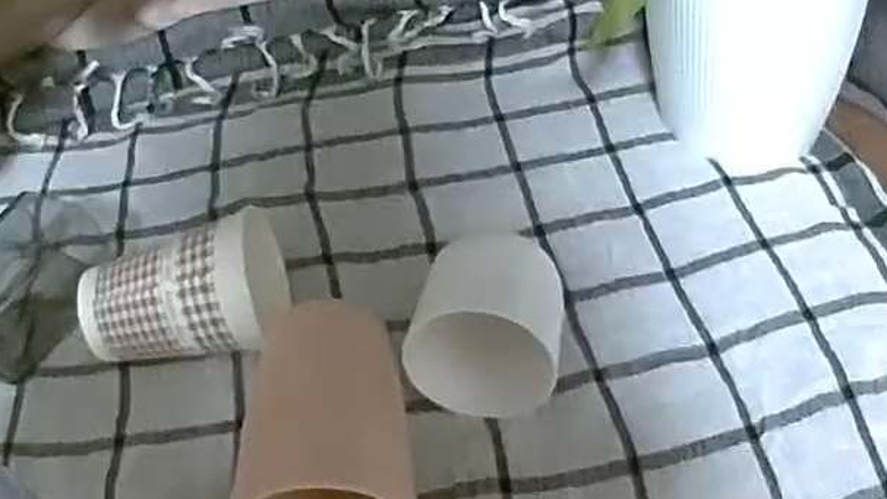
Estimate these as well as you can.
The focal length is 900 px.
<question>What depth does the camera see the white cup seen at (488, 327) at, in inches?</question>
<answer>14.8 in</answer>
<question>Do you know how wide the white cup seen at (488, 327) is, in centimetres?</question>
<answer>6.2 cm</answer>
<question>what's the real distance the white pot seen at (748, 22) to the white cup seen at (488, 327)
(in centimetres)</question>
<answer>22.1 cm</answer>
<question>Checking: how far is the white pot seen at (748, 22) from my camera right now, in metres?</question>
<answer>0.415 m</answer>
